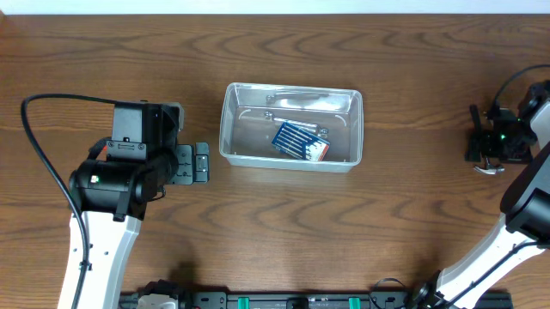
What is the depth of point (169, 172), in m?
0.579
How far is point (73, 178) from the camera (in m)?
0.450
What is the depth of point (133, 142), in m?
0.487
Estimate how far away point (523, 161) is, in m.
0.845
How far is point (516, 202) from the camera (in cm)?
52.6
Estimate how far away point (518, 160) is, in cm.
84.2
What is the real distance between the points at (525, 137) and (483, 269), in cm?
30.4
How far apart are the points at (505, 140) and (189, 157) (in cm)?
63.7
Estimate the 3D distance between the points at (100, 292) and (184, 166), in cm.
24.7
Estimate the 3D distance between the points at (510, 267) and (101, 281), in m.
0.562
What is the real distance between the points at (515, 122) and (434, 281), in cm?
35.3
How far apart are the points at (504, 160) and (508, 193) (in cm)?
32.7
